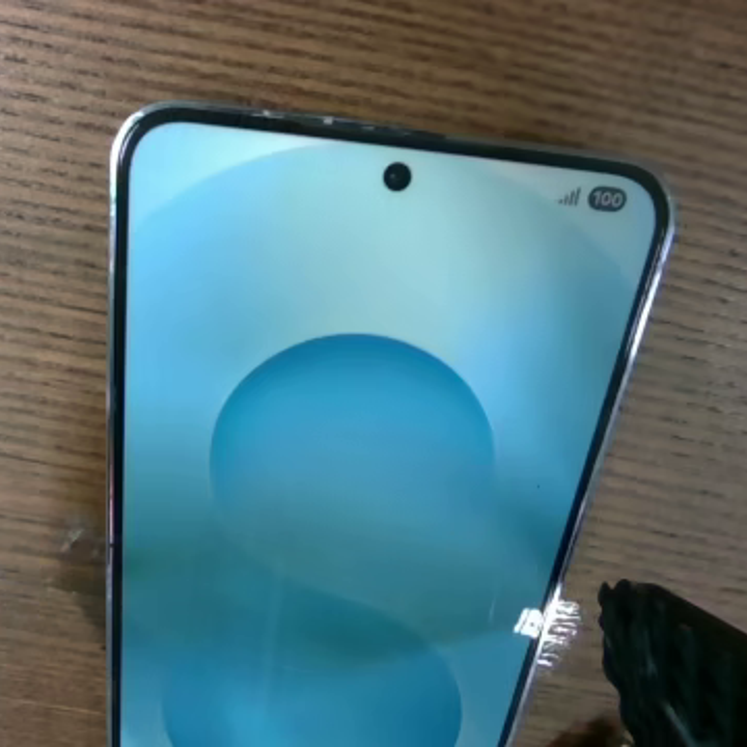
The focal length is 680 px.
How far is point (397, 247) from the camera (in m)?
0.087
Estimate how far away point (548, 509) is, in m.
0.102
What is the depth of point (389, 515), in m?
0.101
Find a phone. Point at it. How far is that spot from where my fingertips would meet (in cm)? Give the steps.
Where the fingertips would meet: pixel (299, 614), depth: about 9.5 cm
Phone: pixel (384, 279), depth: about 8.9 cm
Ahead = object depth - fingertip depth = 8.9 - 9.5 = -0.6 cm
Right of the fingertips: about 1.1 cm
Down from the fingertips: about -4.6 cm
Straight-line distance = sqrt(ahead^2 + right^2 + down^2) = sqrt((-0.6)^2 + 1.1^2 + (-4.6)^2) = 4.8 cm
